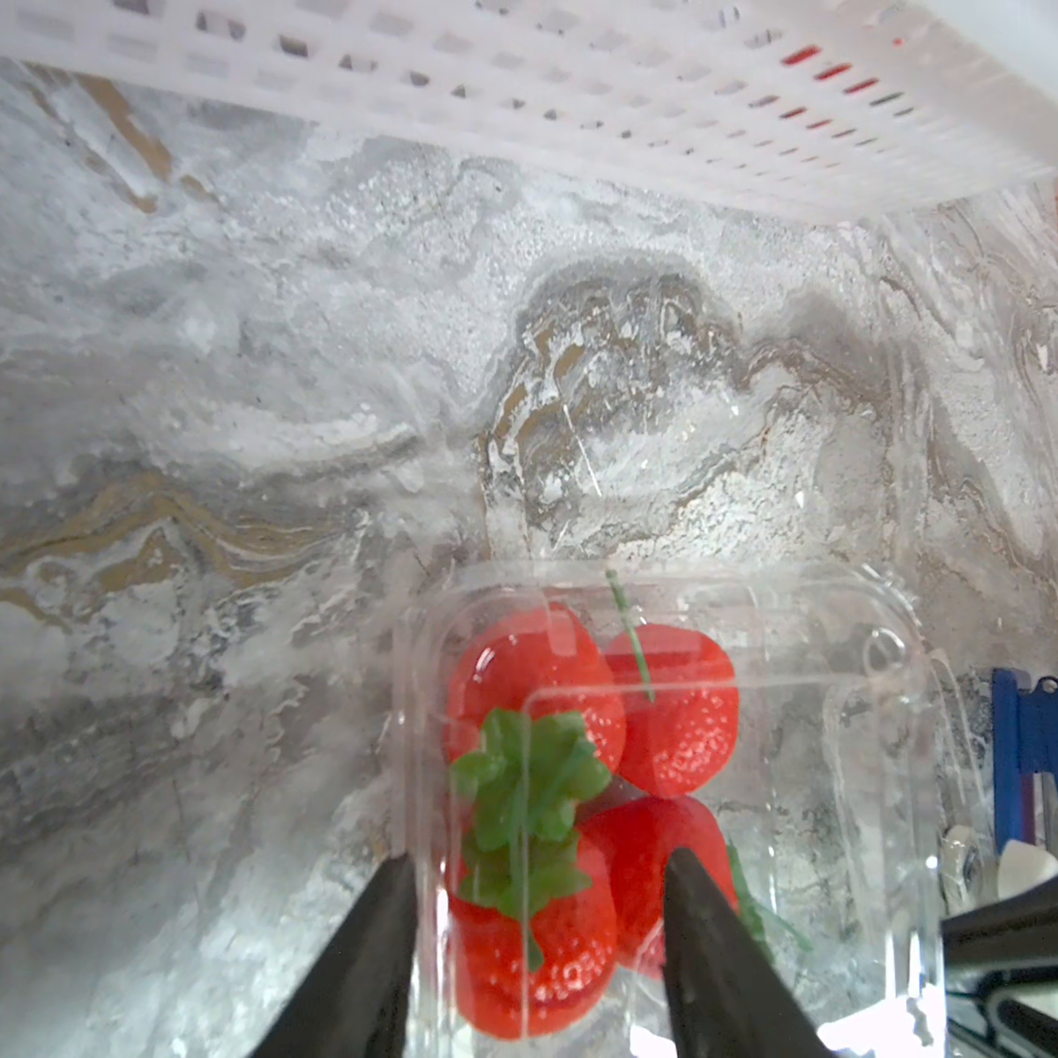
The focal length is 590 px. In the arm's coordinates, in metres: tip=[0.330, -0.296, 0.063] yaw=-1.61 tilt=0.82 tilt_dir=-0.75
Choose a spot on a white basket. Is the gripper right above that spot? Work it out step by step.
White basket: at (838, 108)
Spot straight below the gripper: (466, 831)
Error right in the image ≈ 0.061 m
Error up in the image ≈ 0.138 m
Image right, in the arm's axes = (cos(yaw), sin(yaw)) = (cos(-1.61), sin(-1.61)) = (-0.039, -0.999)
Image up, in the arm's axes = (-sin(yaw), cos(yaw)) = (0.999, -0.039)
Move = error right · image right + error up · image up = 0.061 · (-0.039, -0.999) + 0.138 · (0.999, -0.039) = (0.135, -0.066) m
Target = tip + move = (0.330, -0.296) + (0.135, -0.066) = (0.465, -0.362) m
Length of the move = √(0.135² + (-0.066)²) = 0.150 m
Lined up (within 0.02 m)? 0.150 ≥ 0.02, so no
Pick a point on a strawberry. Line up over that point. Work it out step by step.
Strawberry: at (686, 707)
Spot straight below the gripper: (466, 831)
Error right in the image ≈ 0.048 m
Error up in the image ≈ 0.020 m
Image right, in the arm's axes = (cos(yaw), sin(yaw)) = (cos(-1.61), sin(-1.61)) = (-0.039, -0.999)
Image up, in the arm's axes = (-sin(yaw), cos(yaw)) = (0.999, -0.039)
Move = error right · image right + error up · image up = 0.048 · (-0.039, -0.999) + 0.020 · (0.999, -0.039) = (0.018, -0.049) m
Target = tip + move = (0.330, -0.296) + (0.018, -0.049) = (0.348, -0.345) m
Length of the move = √(0.018² + (-0.049)²) = 0.052 m
Lined up to begin with (within 0.02 m)? 0.052 ≥ 0.02, so no
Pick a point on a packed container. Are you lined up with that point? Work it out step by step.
Packed container: at (779, 740)
Spot straight below the gripper: (466, 831)
Error right in the image ≈ 0.136 m
Error up in the image ≈ -0.002 m
Image right, in the arm's axes = (cos(yaw), sin(yaw)) = (cos(-1.61), sin(-1.61)) = (-0.039, -0.999)
Image up, in the arm's axes = (-sin(yaw), cos(yaw)) = (0.999, -0.039)
Move = error right · image right + error up · image up = 0.136 · (-0.039, -0.999) + (-0.002) · (0.999, -0.039) = (-0.007, -0.136) m
Target = tip + move = (0.330, -0.296) + (-0.007, -0.136) = (0.323, -0.432) m
Length of the move = √((-0.007)² + (-0.136)²) = 0.136 m
Lined up (within 0.02 m)? 0.136 ≥ 0.02, so no
